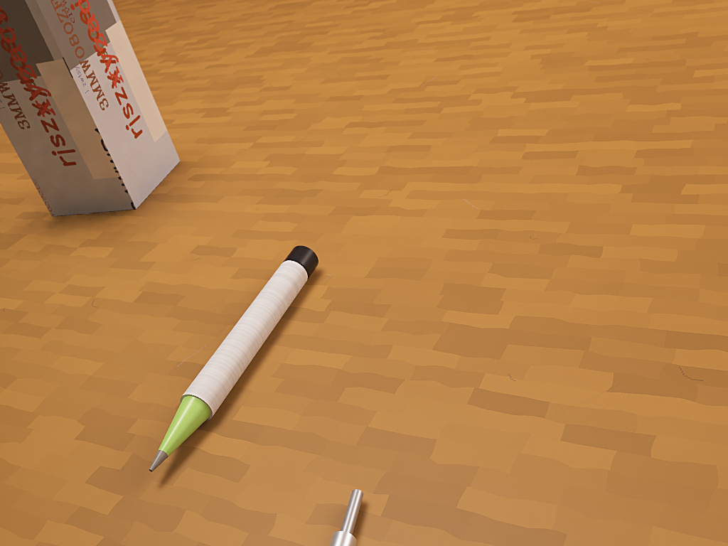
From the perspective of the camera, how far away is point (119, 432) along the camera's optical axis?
315 millimetres

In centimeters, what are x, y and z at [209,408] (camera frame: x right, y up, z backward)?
(-6.0, -5.3, -30.1)

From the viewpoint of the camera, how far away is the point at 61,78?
443 mm

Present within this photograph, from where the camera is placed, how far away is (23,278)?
0.451 meters

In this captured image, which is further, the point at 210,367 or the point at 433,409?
the point at 210,367

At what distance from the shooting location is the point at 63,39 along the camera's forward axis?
0.435m

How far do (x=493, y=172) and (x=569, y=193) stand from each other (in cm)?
5.0

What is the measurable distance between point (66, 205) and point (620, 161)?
0.344 meters

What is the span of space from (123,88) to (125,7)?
628 millimetres

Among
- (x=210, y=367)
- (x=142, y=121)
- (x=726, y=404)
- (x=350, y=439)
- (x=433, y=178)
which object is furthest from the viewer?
(x=142, y=121)

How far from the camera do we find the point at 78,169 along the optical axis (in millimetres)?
482

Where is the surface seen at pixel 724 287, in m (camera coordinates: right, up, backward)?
(0.138, -0.006, -0.295)

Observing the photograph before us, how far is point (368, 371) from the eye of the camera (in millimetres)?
307

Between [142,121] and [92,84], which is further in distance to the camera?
[142,121]

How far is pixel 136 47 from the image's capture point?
839mm

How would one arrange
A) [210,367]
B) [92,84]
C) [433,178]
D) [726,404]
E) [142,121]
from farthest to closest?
[142,121] → [92,84] → [433,178] → [210,367] → [726,404]

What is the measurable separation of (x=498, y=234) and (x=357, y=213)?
85 millimetres

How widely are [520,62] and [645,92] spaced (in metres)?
0.109

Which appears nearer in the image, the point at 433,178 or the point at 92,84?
the point at 433,178

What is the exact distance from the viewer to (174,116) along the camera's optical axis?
0.619 metres

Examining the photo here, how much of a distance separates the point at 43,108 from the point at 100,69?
41mm

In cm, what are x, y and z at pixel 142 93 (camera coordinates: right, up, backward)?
(-14.4, 11.7, -50.0)

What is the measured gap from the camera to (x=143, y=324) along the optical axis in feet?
1.237
